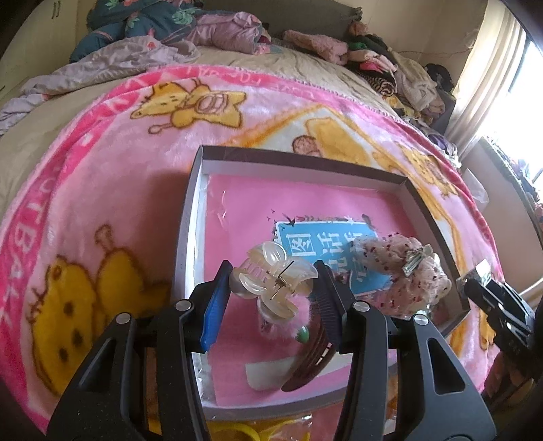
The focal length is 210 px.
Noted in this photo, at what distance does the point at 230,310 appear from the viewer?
14.5 cm

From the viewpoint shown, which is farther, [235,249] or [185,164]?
[185,164]

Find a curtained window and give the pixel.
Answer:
(492, 68)

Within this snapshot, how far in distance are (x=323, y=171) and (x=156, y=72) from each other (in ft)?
1.387

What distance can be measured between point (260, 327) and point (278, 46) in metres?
1.602

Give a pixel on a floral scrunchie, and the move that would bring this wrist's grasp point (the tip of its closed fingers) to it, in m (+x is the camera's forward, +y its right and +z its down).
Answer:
[400, 271], offset (0.030, 0.119, 0.016)

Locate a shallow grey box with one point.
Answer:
(190, 217)

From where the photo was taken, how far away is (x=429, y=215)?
0.238 meters

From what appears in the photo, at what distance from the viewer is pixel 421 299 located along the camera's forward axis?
15.2 centimetres

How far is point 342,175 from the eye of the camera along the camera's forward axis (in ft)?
0.839

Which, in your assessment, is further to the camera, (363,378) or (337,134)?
(337,134)

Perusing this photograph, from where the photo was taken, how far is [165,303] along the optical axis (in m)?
0.136

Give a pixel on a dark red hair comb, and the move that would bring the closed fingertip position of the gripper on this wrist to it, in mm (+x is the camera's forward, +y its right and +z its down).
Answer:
(309, 366), offset (-15, 27, 69)

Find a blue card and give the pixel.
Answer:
(326, 248)

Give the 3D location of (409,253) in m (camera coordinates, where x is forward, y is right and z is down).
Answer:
(0.168, 0.134, 0.035)

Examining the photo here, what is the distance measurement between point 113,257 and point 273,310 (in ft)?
0.466

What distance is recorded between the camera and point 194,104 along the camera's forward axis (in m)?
0.315

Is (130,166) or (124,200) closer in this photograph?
(124,200)

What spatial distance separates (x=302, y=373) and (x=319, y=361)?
0.048 feet

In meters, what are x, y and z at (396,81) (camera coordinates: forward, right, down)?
(1.141, 0.959, -1.034)

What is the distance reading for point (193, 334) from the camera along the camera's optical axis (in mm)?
63

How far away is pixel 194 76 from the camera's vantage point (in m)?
0.379
